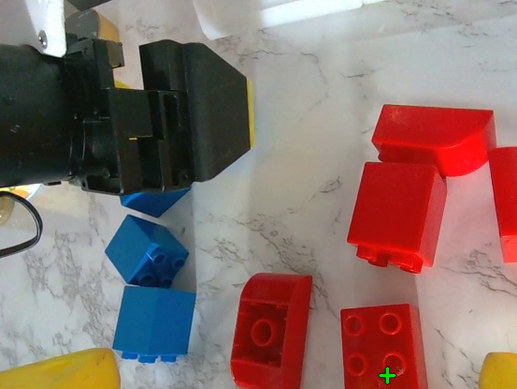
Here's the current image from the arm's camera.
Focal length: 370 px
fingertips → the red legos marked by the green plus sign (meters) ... 0.070
